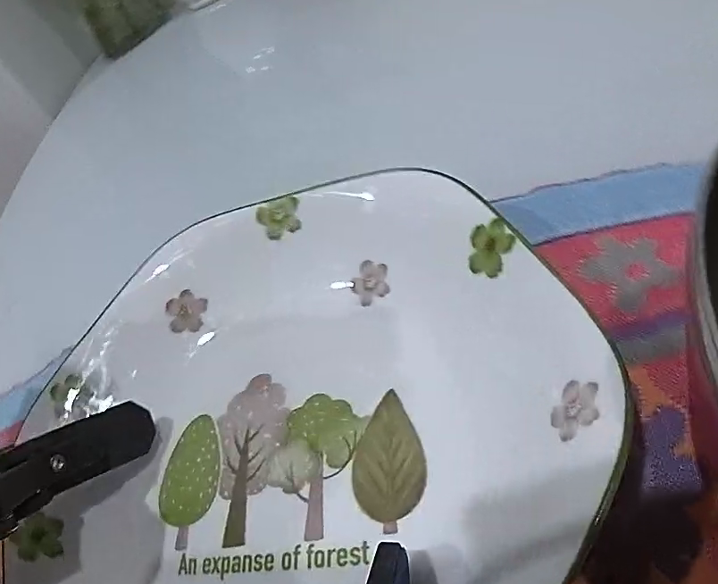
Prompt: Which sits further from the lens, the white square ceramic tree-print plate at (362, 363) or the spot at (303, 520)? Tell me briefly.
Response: That's the white square ceramic tree-print plate at (362, 363).

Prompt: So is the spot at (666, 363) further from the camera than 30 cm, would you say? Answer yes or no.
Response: no

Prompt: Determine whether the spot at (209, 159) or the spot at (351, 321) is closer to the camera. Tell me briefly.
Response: Looks like the spot at (351, 321).

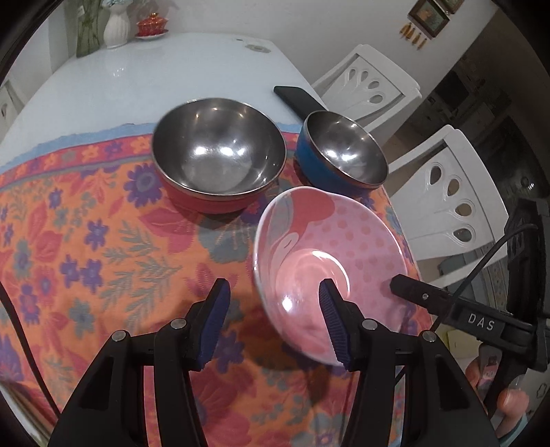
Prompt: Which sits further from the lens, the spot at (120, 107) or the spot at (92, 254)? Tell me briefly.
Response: That's the spot at (120, 107).

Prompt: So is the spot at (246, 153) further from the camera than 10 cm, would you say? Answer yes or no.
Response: yes

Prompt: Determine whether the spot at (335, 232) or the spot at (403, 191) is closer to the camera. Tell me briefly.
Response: Looks like the spot at (335, 232).

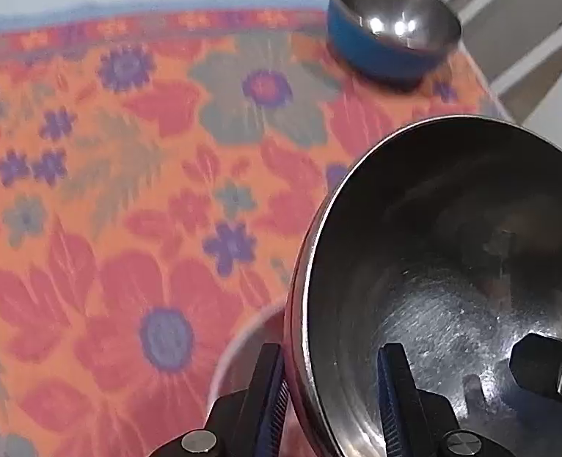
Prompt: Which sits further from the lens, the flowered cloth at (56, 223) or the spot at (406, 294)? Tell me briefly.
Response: That's the flowered cloth at (56, 223).

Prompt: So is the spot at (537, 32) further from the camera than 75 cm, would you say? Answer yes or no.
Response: yes

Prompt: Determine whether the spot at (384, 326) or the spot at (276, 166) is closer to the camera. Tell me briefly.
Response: Looks like the spot at (384, 326).

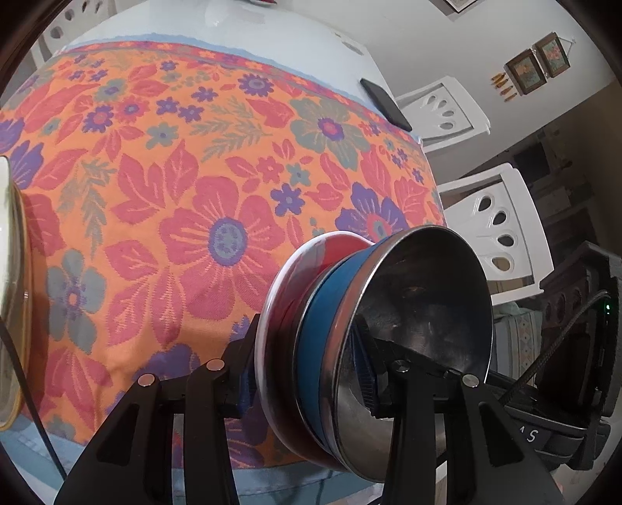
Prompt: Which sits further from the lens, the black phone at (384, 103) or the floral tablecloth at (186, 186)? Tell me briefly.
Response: That's the black phone.

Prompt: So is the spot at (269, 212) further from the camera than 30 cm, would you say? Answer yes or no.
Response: no

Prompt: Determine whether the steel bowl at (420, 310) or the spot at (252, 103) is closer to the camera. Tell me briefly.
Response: Looks like the steel bowl at (420, 310).

